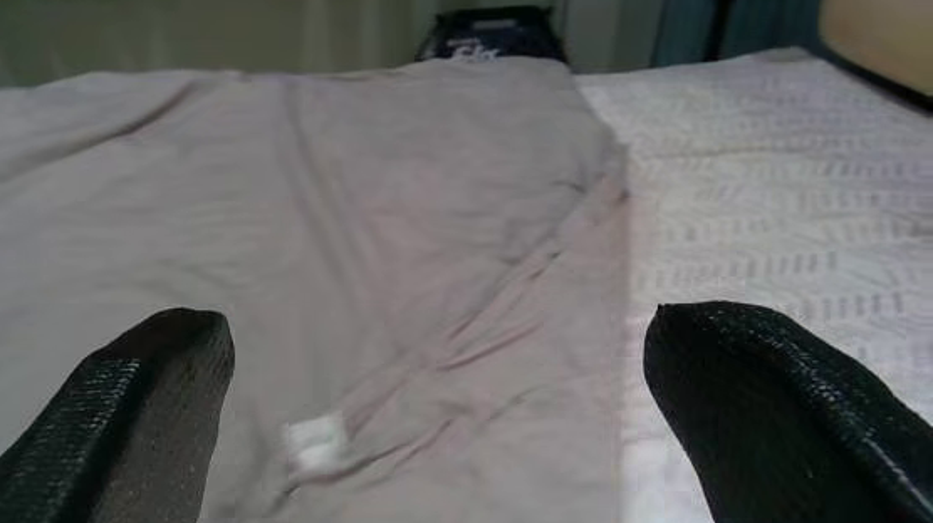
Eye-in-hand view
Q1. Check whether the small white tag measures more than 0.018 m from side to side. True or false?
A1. True.

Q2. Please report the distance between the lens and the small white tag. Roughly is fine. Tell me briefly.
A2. It's roughly 0.43 m from the lens.

